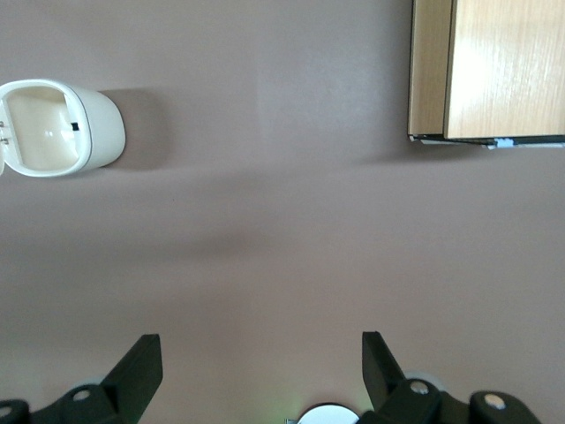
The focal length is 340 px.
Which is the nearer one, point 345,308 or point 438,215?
point 438,215

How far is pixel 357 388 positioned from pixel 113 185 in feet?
2.09

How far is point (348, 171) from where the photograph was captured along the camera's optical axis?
0.60m

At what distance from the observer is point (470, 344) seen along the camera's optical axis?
27.05 inches

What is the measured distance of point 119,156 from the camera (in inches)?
23.72

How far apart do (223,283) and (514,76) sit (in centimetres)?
56.3

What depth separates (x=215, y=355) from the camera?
70.2 cm

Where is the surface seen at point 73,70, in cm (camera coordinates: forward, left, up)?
(56.7, 35.8, 24.0)

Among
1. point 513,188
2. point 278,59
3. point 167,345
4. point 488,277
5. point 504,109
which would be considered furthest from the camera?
point 167,345

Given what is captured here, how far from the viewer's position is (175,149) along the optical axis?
59.8cm

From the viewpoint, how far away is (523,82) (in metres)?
0.42

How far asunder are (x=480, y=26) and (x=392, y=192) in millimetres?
283

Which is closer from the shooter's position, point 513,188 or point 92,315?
point 513,188

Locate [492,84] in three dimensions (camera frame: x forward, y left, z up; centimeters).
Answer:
(41.9, -25.6, 16.0)

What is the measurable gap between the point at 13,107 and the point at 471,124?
2.033ft

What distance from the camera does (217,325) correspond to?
26.92 inches

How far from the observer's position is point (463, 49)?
1.346 feet
